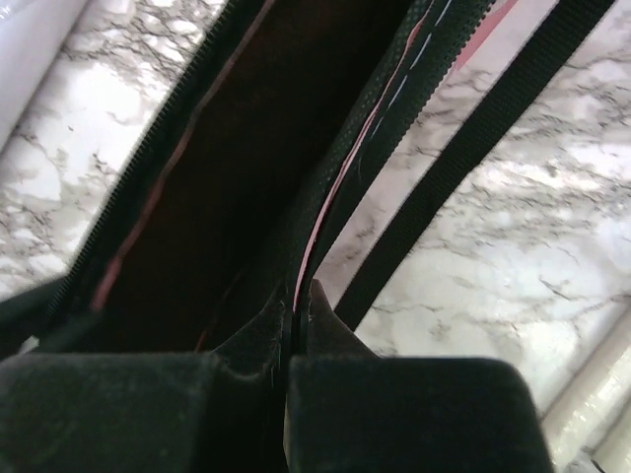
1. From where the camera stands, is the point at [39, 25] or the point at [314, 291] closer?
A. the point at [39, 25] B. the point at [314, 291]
B. the point at [314, 291]
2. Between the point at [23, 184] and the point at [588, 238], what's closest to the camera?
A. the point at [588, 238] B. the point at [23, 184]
A. the point at [588, 238]
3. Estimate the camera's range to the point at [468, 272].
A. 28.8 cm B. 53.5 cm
A. 28.8 cm
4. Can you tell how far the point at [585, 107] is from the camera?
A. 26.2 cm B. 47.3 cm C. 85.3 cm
A. 26.2 cm
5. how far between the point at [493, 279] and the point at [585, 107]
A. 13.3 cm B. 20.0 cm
A. 13.3 cm
